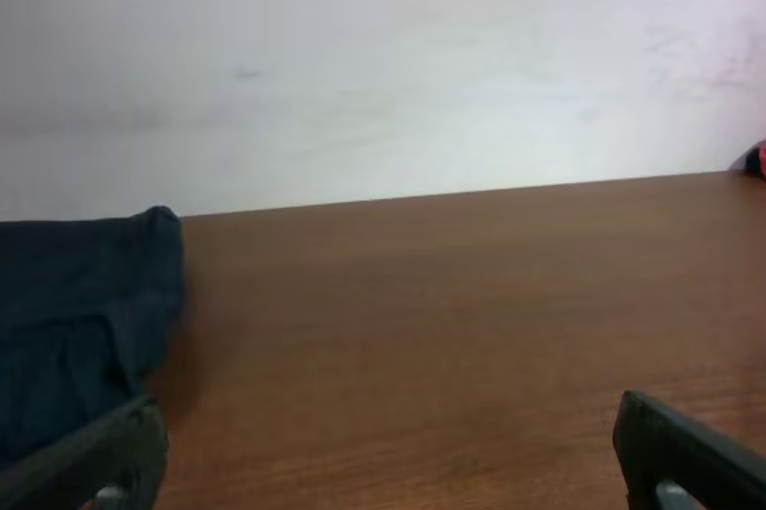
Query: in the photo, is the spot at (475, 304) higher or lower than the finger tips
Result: higher
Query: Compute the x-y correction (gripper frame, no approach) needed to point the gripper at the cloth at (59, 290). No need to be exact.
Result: 0.27 m left, 0.12 m down
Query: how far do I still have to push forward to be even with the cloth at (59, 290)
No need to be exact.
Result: 0.25 m
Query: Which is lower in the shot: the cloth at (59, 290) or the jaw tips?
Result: the jaw tips
